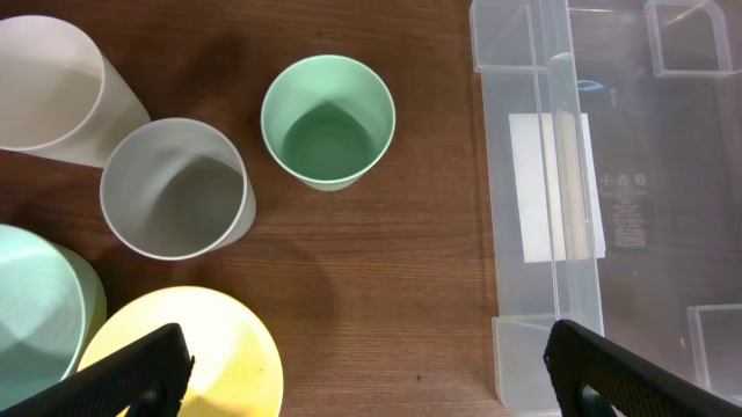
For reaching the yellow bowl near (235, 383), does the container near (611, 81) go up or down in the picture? Down.
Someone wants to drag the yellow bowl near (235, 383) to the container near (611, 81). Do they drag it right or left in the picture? Right.
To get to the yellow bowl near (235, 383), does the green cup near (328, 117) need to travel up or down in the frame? Down.
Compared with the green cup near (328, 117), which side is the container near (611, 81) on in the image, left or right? Right.
